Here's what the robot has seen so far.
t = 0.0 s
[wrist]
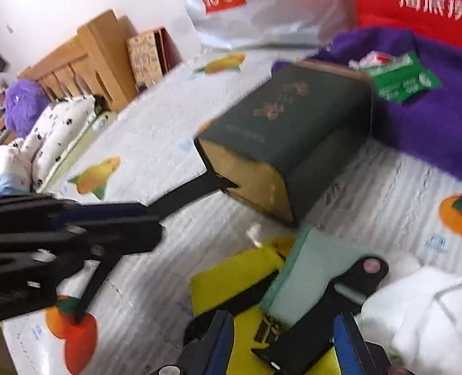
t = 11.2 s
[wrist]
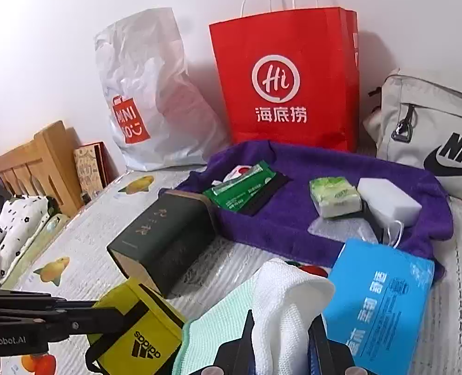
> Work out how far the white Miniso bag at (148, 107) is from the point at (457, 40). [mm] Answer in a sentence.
From the white Miniso bag at (148, 107) to the point at (457, 40) it is 576 mm.
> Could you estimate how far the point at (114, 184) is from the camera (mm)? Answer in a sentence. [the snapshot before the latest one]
The camera sees the point at (114, 184) at a depth of 295 mm.
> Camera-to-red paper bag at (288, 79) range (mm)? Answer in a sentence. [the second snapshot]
Seen from the camera, the red paper bag at (288, 79) lies at a depth of 438 mm.
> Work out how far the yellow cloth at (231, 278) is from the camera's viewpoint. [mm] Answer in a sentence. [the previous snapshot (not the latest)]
The depth of the yellow cloth at (231, 278) is 157 mm.
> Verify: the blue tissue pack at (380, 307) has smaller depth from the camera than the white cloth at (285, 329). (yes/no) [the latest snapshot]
no
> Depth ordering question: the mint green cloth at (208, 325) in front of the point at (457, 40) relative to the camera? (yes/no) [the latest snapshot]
yes
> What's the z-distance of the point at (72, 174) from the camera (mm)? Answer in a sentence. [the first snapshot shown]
The point at (72, 174) sits 348 mm from the camera.
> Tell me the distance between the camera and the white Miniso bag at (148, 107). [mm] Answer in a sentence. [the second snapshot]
Along the camera's viewing axis, the white Miniso bag at (148, 107) is 491 mm out.
